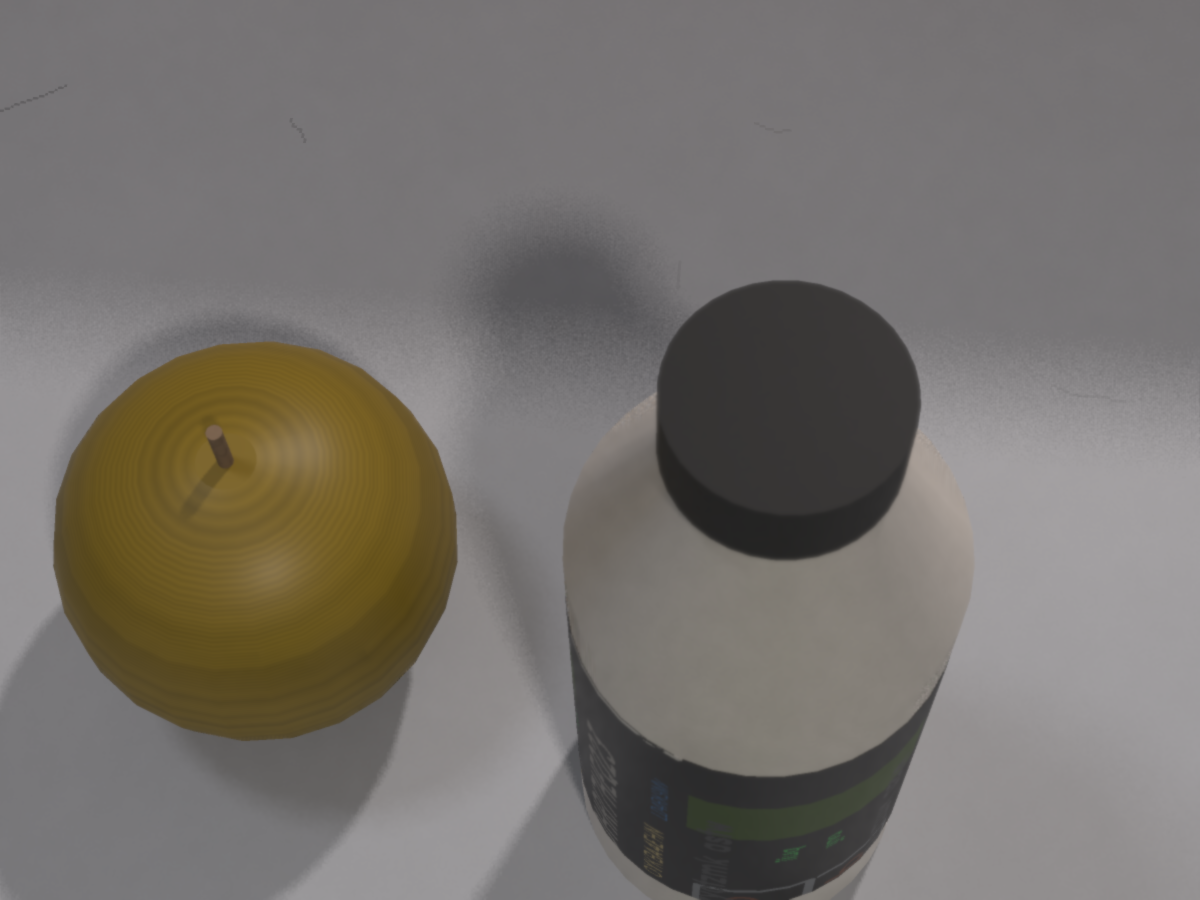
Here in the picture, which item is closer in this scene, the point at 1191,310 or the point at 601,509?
the point at 601,509

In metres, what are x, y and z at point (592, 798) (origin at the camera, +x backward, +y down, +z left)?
(-0.348, 0.057, 0.001)

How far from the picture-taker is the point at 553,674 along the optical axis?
38.0 cm

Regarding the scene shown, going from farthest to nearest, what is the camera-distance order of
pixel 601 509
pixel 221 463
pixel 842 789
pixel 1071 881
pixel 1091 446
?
pixel 1091 446 → pixel 1071 881 → pixel 221 463 → pixel 842 789 → pixel 601 509

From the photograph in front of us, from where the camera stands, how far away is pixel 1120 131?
16.84 inches

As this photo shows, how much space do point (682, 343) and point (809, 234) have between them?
0.587ft

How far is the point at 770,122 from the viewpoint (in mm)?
430

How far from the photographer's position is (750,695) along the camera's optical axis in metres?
0.265

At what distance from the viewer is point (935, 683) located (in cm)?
28.5

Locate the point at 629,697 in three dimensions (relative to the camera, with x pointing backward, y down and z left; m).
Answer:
(-0.276, 0.032, -0.004)

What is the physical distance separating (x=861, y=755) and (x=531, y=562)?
4.63 inches

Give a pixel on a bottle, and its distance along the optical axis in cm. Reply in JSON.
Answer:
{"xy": [761, 600], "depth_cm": 25.5}

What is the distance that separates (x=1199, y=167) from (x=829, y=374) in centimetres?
20.9

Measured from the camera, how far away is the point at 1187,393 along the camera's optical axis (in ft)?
1.319

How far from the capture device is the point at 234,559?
0.327 m

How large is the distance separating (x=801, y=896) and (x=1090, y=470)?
0.102 m

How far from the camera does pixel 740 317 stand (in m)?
0.246

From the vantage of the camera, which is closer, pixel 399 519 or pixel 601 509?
pixel 601 509
